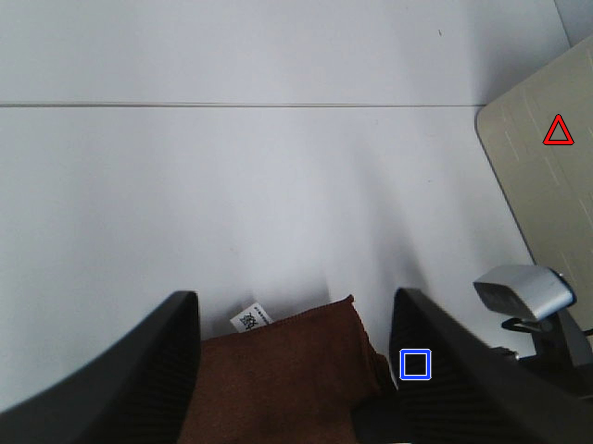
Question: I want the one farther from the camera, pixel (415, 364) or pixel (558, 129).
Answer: pixel (558, 129)

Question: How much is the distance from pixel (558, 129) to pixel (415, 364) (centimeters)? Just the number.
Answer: 43.6

